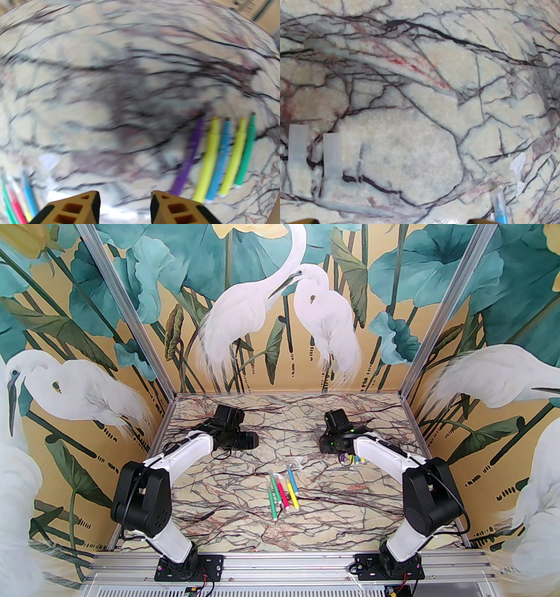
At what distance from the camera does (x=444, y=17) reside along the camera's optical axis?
225mm

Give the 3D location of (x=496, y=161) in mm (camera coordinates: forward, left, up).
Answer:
(237, -92, -57)

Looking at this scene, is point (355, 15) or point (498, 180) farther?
point (498, 180)

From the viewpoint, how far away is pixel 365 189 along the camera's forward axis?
17.3cm

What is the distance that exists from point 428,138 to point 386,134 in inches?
1.63

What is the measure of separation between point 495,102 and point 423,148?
0.108m

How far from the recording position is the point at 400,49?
19.8 centimetres

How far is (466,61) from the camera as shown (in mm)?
230

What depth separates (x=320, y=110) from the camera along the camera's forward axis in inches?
6.43

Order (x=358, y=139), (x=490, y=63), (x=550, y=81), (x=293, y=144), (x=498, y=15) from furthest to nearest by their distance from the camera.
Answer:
(x=550, y=81)
(x=498, y=15)
(x=490, y=63)
(x=358, y=139)
(x=293, y=144)

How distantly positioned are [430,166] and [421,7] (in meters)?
0.166

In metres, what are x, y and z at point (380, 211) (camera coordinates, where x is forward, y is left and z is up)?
(0.176, 0.034, -0.089)

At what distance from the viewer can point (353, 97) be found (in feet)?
0.579

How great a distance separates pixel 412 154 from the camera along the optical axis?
0.194m

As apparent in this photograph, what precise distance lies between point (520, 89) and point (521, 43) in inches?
2.85

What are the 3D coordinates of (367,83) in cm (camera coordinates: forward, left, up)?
(18.2, 4.6, 2.5)

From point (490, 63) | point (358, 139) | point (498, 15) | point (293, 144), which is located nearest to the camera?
point (293, 144)

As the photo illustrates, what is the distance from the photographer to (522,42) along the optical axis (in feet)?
0.932

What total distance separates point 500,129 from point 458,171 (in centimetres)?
7.6

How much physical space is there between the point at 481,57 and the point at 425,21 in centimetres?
7.8

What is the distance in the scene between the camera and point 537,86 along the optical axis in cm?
28.8

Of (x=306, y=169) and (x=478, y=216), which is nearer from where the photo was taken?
(x=306, y=169)
